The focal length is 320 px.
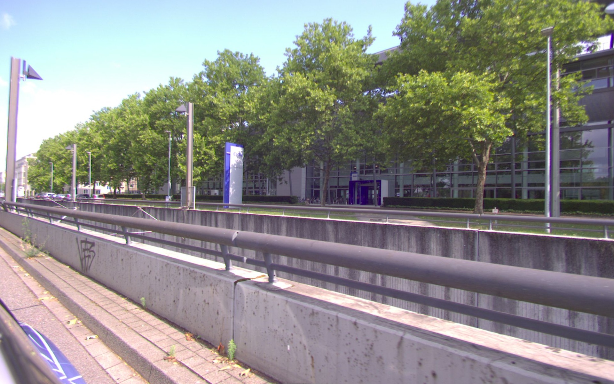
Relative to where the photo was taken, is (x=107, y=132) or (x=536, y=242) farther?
(x=107, y=132)

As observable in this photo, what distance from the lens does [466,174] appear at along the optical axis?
42605 millimetres

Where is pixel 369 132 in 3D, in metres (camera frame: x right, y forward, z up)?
(5.52, 26.03, 4.65)

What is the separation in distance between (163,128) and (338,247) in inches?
1465

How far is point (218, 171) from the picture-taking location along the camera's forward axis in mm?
34326

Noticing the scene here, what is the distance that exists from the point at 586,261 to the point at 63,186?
8821cm

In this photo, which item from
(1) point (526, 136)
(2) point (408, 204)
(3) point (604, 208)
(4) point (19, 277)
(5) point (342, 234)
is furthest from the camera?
(2) point (408, 204)

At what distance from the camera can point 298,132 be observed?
25.3m

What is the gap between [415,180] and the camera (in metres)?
51.5

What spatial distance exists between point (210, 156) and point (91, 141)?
139 feet

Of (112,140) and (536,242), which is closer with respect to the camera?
(536,242)

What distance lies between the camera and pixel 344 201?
5012 centimetres

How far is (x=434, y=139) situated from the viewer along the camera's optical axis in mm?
18097

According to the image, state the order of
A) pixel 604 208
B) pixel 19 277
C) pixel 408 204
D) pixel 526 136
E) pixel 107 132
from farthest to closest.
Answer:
pixel 107 132 → pixel 408 204 → pixel 604 208 → pixel 526 136 → pixel 19 277

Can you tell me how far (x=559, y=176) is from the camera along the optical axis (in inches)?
1557

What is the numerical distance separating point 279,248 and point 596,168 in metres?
36.8

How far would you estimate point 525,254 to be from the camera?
25.2 feet

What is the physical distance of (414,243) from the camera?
9515 millimetres

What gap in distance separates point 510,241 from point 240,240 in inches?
425

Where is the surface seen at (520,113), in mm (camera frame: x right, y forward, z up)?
(10293, 15077, 3547)

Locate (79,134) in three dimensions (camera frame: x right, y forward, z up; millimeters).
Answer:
(-52030, 74596, 12790)

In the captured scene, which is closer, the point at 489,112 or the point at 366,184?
the point at 489,112

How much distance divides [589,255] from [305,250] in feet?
27.0
